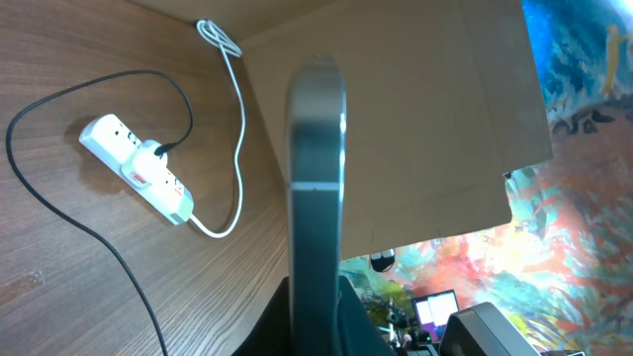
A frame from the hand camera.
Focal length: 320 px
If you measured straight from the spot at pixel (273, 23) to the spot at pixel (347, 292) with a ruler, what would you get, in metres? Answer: ~0.97 m
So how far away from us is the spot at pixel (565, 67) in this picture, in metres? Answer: ~2.00 m
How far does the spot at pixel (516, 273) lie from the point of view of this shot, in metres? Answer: ~2.34 m
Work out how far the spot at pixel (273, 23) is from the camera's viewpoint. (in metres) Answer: ~0.92 m
